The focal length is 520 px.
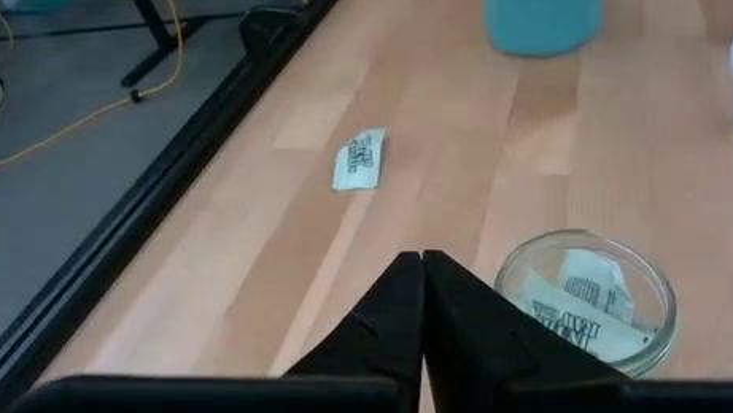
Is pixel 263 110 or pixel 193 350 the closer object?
pixel 193 350

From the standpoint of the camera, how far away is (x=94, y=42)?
125.46 inches

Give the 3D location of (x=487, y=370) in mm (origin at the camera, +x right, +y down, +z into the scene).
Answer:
(15, 21, 66)

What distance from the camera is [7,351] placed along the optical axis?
309mm

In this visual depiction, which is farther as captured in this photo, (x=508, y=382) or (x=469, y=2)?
(x=469, y=2)

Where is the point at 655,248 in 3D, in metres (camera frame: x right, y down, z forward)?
(0.157, 0.023, 0.278)

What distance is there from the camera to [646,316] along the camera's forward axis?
0.679ft

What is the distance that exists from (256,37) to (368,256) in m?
0.361

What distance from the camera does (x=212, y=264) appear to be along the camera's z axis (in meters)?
0.349

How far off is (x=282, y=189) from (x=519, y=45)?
235mm

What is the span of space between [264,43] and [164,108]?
1918mm

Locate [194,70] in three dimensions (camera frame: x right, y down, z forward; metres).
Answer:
(-0.848, -0.671, 2.519)

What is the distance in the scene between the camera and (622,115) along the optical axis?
36.1 centimetres

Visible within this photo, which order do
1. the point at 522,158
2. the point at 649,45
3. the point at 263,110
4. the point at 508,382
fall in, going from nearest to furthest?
the point at 508,382 → the point at 522,158 → the point at 649,45 → the point at 263,110

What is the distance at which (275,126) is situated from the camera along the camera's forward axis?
1.495 ft

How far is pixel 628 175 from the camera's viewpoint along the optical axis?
320mm

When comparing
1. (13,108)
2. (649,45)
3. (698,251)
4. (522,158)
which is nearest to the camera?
(698,251)

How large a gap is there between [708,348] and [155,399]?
0.879 feet

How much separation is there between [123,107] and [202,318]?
7.895 feet

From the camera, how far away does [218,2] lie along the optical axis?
10.378 feet

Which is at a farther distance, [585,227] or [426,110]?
[426,110]

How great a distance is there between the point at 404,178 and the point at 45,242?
1.853 meters

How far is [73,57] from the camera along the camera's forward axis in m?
3.060
